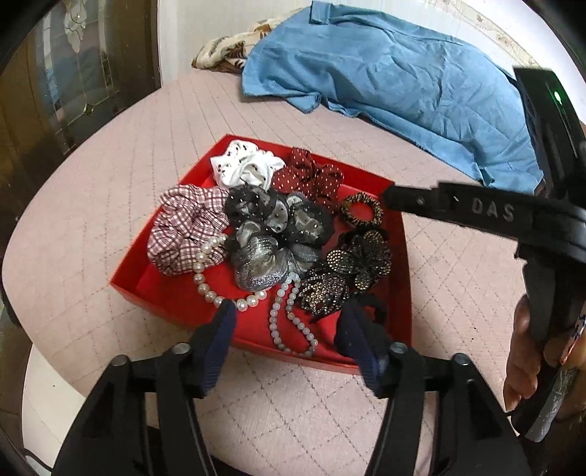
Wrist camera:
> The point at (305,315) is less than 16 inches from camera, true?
Yes
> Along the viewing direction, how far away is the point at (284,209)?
Approximately 7.0 inches
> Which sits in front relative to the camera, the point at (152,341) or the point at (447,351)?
The point at (152,341)
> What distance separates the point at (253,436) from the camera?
Approximately 4.9 inches
